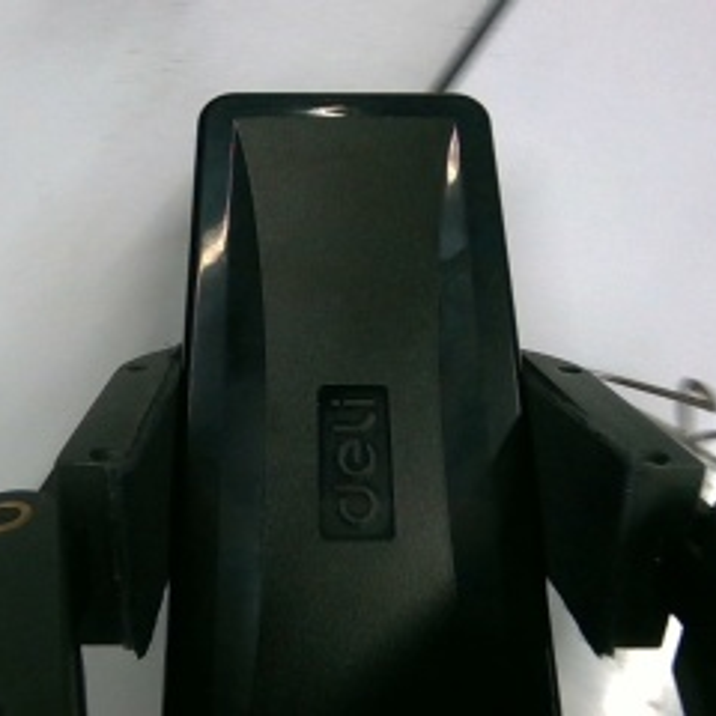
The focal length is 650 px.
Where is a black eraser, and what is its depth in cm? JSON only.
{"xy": [347, 404], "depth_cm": 8.0}
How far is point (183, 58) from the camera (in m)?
0.160
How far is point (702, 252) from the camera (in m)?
0.128
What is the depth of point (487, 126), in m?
0.094
